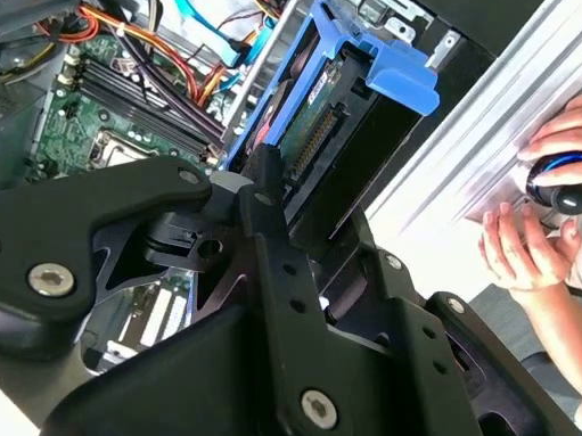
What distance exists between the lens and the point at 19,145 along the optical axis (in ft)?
1.383

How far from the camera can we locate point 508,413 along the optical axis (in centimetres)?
9.7

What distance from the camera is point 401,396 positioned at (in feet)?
0.273

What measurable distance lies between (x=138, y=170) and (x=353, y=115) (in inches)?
2.37

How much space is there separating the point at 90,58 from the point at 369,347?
39.3 centimetres

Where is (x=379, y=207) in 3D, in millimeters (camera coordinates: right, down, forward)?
(95, -11, 491)

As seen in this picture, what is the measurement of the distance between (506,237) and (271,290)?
42.1cm

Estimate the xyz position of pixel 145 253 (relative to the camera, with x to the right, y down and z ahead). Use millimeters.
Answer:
(-37, 9, 112)

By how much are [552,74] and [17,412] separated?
46.9 centimetres

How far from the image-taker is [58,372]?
6.7 cm

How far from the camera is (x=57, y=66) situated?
0.407 meters

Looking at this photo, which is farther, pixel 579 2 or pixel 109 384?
pixel 579 2

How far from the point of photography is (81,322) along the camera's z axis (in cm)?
6.9

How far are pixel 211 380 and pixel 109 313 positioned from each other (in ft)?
1.426

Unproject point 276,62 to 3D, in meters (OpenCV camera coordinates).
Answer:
(-0.009, -0.094, 0.270)

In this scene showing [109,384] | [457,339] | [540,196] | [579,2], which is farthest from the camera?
[540,196]

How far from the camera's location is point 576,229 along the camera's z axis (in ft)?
1.433

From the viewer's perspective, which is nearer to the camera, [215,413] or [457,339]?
[215,413]

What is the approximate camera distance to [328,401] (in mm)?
68

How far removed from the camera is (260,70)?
10.62 inches

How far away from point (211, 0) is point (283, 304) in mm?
365

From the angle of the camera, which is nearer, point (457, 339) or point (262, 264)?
point (262, 264)

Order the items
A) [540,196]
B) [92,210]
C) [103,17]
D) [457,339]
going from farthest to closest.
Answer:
[540,196], [103,17], [457,339], [92,210]
